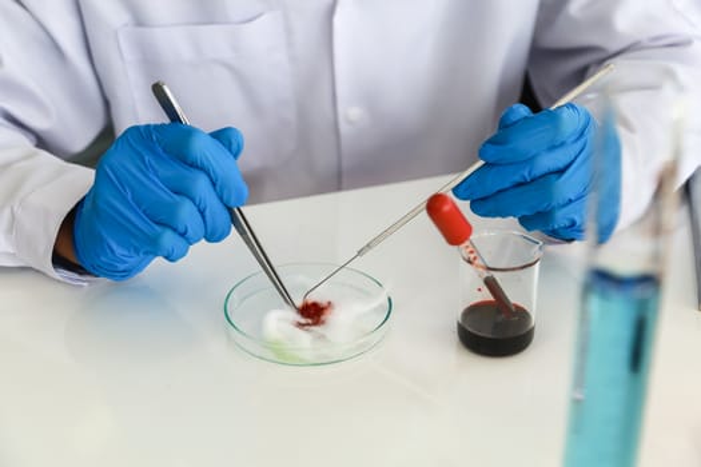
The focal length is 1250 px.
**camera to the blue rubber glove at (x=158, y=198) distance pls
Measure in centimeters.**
71.0

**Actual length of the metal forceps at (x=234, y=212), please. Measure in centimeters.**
15.1

